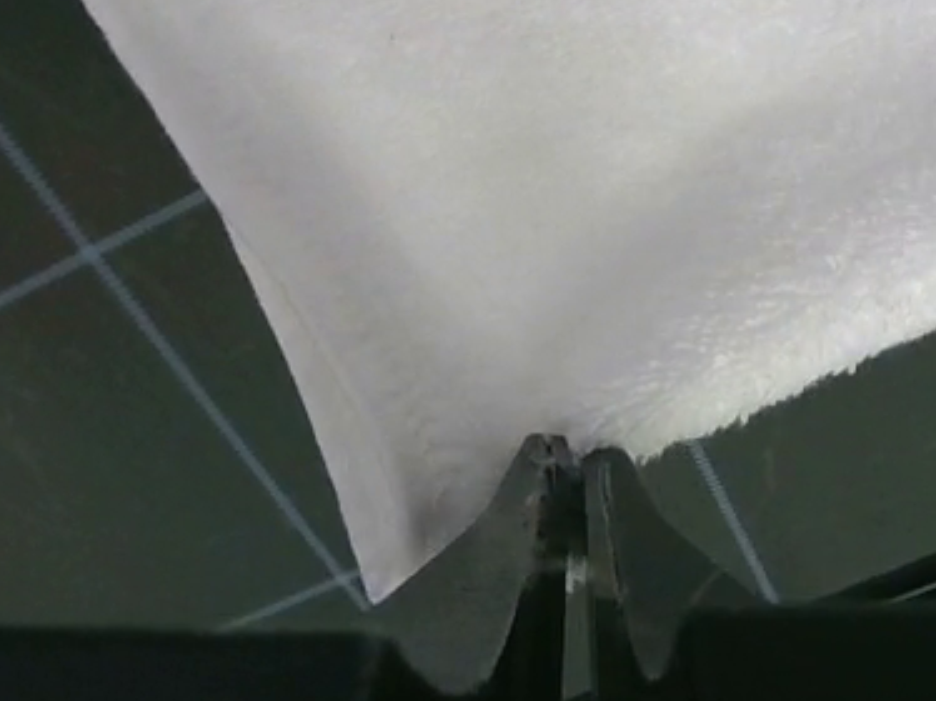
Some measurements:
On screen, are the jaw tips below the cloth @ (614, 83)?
yes

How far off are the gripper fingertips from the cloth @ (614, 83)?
~8 cm

